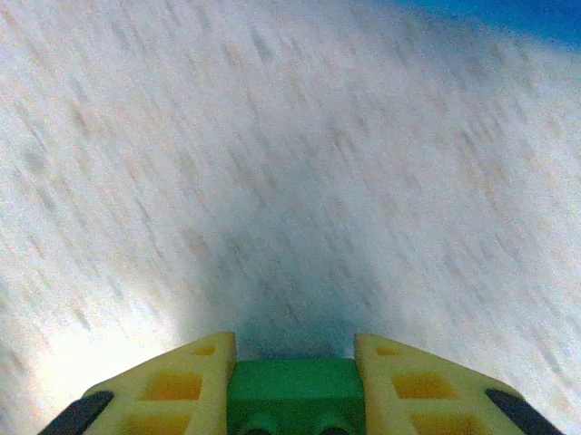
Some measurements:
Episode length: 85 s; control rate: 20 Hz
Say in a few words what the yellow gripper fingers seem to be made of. Plastic, by the look of it
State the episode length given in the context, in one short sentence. The episode length is 85 seconds.
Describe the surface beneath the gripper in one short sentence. It is a pale, speckled surface, blurred as if by motion.
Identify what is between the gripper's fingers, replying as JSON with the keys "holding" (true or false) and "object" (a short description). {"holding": true, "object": "green block"}
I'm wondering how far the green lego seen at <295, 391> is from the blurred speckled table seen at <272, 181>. 50 millimeters
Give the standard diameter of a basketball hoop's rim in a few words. 18 inches (about 46 cm)
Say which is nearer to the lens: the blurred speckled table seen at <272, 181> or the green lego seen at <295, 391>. the green lego
